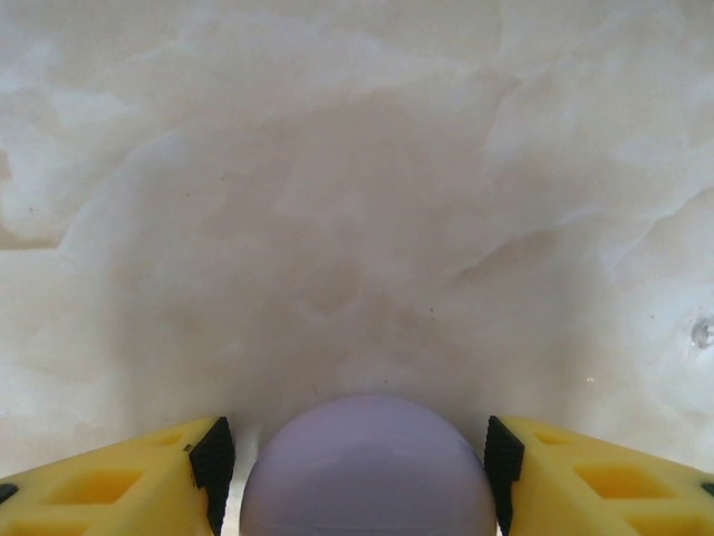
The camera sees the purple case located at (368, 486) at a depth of 3.0 inches.
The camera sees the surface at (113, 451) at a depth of 2.9 inches.
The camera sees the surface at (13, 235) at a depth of 3.3 inches.
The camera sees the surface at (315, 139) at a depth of 3.3 inches.
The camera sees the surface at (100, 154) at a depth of 3.2 inches.
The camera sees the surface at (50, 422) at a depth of 3.6 inches.
